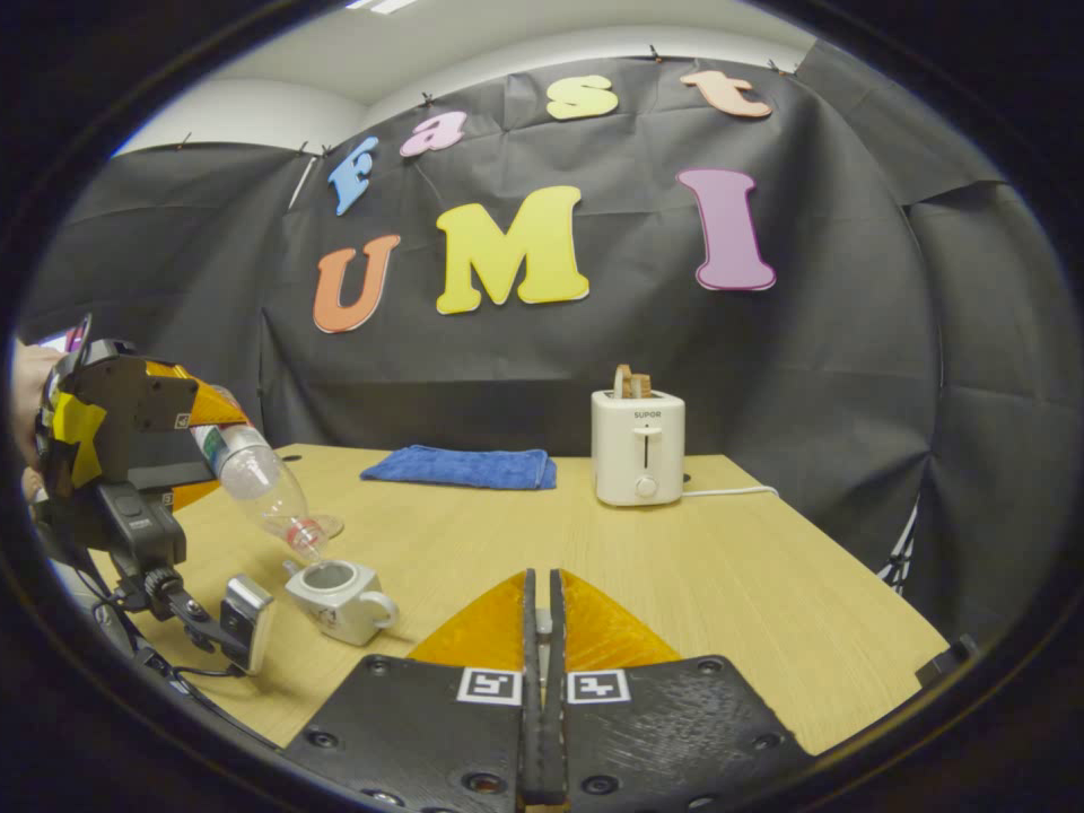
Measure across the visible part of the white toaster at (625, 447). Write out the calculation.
Actual span ≈ 12.5 cm
Opposite edges: (591, 447), (682, 449)
Span in pixels = √((682 - 591)² + (449 - 447)²) = 91 px
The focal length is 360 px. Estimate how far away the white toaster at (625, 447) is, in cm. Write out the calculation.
Distance = focal length · actual span / span in pixels = 360 · 12.5 / 91 = 49.5 cm
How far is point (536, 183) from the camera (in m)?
0.67
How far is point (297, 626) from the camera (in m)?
0.19
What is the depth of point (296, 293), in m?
0.90
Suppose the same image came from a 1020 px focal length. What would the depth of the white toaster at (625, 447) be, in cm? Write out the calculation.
Distance = focal length · actual span / span in pixels = 1020 · 12.5 / 91 = 140.1 cm
